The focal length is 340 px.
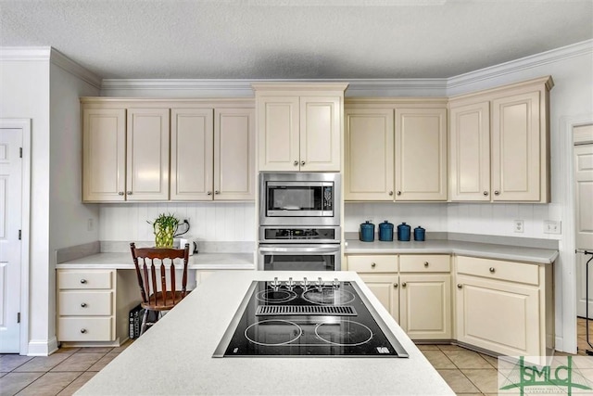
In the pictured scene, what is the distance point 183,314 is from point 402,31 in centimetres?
244

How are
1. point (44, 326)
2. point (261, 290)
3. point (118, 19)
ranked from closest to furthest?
point (261, 290) → point (118, 19) → point (44, 326)

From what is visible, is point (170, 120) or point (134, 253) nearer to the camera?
point (134, 253)

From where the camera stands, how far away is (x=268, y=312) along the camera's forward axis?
127 cm

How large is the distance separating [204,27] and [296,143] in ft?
3.71

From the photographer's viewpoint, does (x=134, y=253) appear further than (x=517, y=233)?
No

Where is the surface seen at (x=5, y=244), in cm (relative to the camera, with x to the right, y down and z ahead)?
(-248, 39, 288)

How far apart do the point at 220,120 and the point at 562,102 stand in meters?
3.02

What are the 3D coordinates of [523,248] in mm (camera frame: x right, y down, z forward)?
(1996, 441, 2980)

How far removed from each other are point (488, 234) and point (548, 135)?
1012mm

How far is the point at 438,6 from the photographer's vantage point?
2219 millimetres

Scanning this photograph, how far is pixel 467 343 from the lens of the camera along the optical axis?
114 inches

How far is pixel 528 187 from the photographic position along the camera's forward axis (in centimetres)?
280

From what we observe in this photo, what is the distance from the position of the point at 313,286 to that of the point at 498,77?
2898 mm

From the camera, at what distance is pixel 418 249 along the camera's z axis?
300cm

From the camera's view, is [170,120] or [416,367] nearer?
[416,367]

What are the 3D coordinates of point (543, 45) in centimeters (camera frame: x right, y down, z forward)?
(204, -126, 280)

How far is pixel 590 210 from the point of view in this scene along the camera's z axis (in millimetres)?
3822

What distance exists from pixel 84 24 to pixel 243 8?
120cm

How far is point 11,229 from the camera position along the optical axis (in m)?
2.87

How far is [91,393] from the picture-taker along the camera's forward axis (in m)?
0.73

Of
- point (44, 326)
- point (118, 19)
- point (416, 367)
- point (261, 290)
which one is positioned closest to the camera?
point (416, 367)

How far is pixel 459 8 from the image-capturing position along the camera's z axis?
2240 mm
